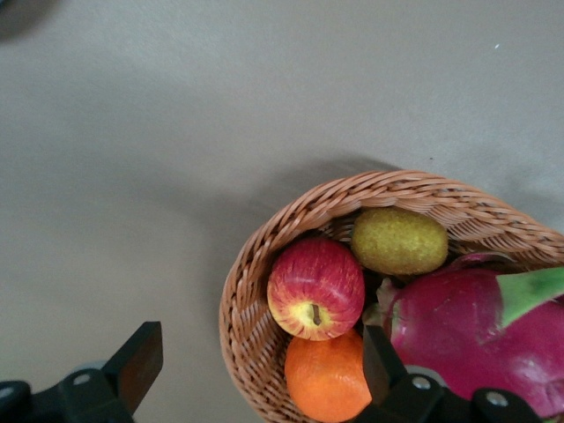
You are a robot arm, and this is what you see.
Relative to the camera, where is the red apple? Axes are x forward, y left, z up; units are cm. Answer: [22.0, -2.0, -4.3]
